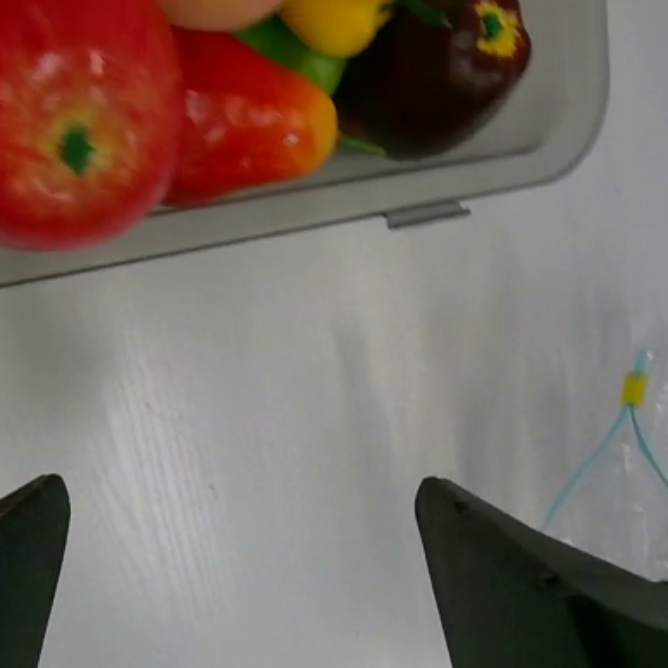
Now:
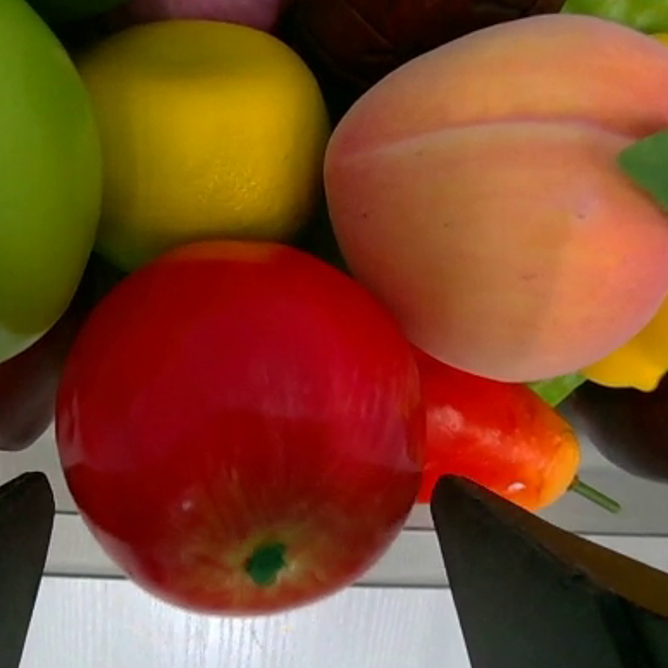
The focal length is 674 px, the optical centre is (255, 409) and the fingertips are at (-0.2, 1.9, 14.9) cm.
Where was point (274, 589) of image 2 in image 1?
[92, 176]
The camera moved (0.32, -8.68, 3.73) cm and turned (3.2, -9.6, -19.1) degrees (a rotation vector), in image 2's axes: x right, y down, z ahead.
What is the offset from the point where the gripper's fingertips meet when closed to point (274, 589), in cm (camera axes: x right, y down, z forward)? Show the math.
In image 1: (92, 176)
Lens distortion: small
Without the rotation = (92, 176) rotated by (-3.2, 9.6, 19.1) degrees = (283, 200)
Disparity in y = 200 - 589 = -389 px
Pixels from centre = 200 - 409 = -209 px
Depth = (focal length * move down - pixels from centre * move ahead) / disparity = (674 * (-8.68) - (-209) * 3.73) / (-389) = (-5850.32 - (-779.57)) / (-389) = -5070.75 / (-389) = 13.0 cm
Right of the camera = (x - centre x) * depth / focal length = (274 - 255) * 13.0 / 674 = 0.4 cm
Down from the camera = (y - centre y) * depth / focal length = (589 - 409) * 13.0 / 674 = 3.5 cm
Offset = (right, down, depth) - fingertips = (0.4, 3.5, 13.0) - (-0.2, 1.9, 14.9) = (0.6, 1.6, -1.9) cm
Is that point where the fingertips would close? yes
